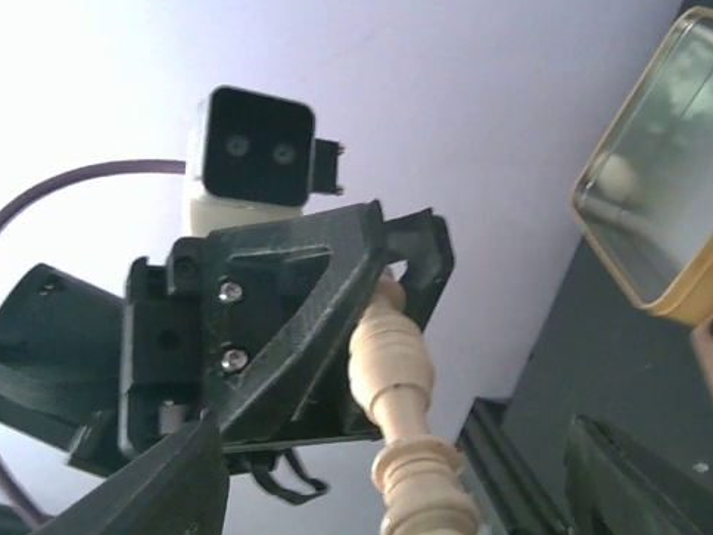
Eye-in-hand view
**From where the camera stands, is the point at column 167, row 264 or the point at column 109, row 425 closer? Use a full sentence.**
Out of the point at column 167, row 264 and the point at column 109, row 425, closest to the camera is the point at column 167, row 264.

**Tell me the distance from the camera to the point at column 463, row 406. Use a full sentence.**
The estimated depth of the point at column 463, row 406 from the camera is 27.3 in.

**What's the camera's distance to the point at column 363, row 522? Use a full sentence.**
The point at column 363, row 522 sits 28.1 in from the camera.

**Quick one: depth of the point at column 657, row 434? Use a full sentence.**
The point at column 657, row 434 appears at a camera distance of 15.6 in.

